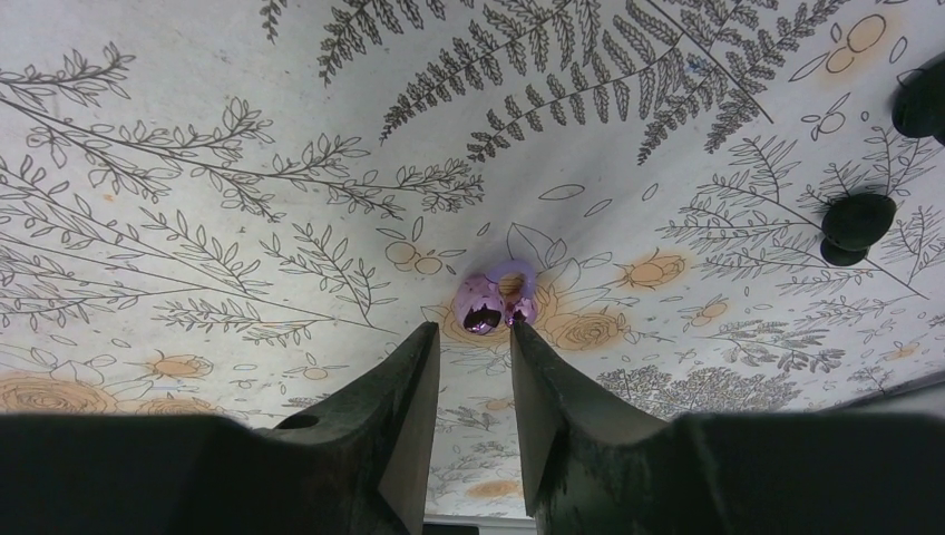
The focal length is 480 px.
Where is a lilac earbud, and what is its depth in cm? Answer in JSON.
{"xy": [480, 307], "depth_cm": 15.0}
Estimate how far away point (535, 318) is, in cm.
16.5
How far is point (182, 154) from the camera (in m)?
0.108
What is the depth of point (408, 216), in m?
0.132
